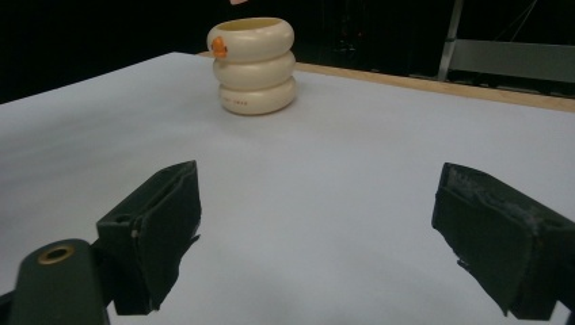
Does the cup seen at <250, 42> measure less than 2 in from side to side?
no
